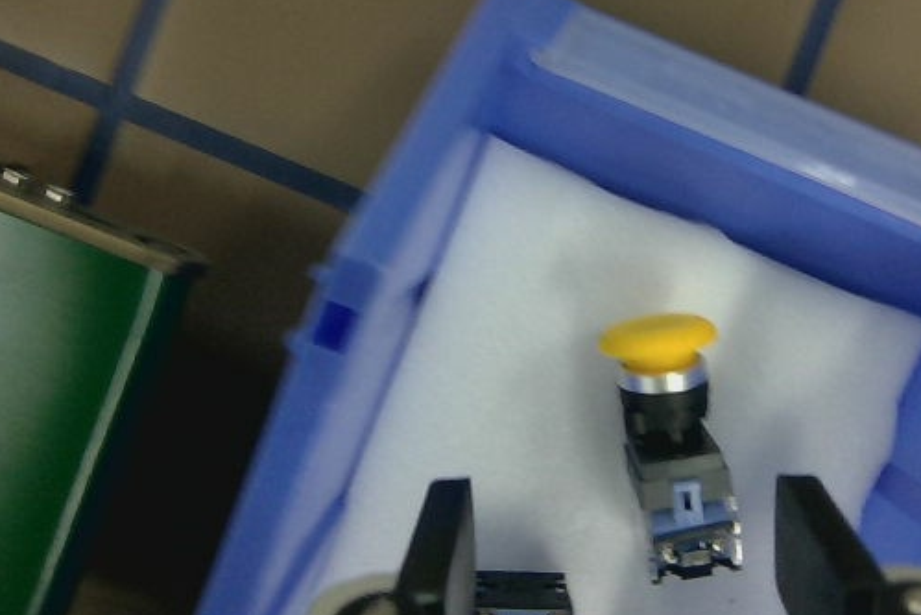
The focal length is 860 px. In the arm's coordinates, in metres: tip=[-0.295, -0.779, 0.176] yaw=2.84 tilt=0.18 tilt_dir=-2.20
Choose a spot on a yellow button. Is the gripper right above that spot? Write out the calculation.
Yellow button: at (661, 412)
Spot straight below the gripper: (572, 401)
Error right in the picture: about 0.026 m
Error up in the picture: about 0.001 m
Picture right, in the arm's axes = (cos(yaw), sin(yaw)) = (cos(2.84), sin(2.84)) = (-0.955, 0.297)
Picture up, in the arm's axes = (-sin(yaw), cos(yaw)) = (-0.297, -0.955)
Move = error right * picture right + error up * picture up = 0.026 * (-0.955, 0.297) + 0.001 * (-0.297, -0.955) = (-0.025, 0.007) m
Target = tip + move = (-0.295, -0.779) + (-0.025, 0.007) = (-0.320, -0.772) m
Length of the move = sqrt((-0.025)^2 + 0.007^2) = 0.026 m
Lined up (within 0.02 m)? 0.026 >= 0.02, so no
